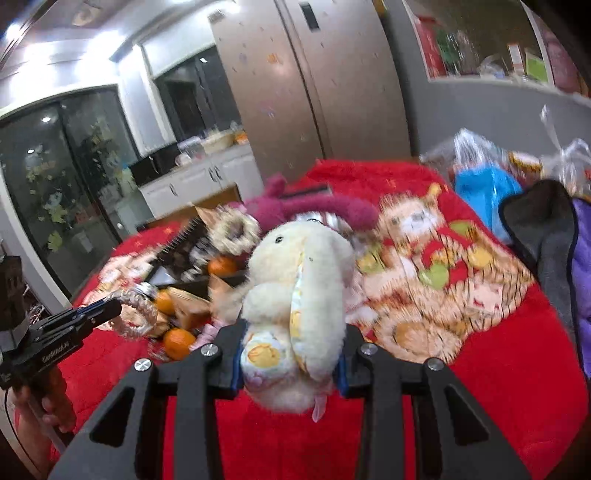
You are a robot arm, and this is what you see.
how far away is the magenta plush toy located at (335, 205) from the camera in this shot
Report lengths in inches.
11.5in
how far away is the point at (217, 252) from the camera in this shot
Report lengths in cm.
30.7cm
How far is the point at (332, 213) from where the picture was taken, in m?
0.298m
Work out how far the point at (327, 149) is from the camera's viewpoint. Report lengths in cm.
116.0cm
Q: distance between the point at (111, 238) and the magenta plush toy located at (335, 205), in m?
2.135m
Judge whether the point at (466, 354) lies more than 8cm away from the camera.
yes
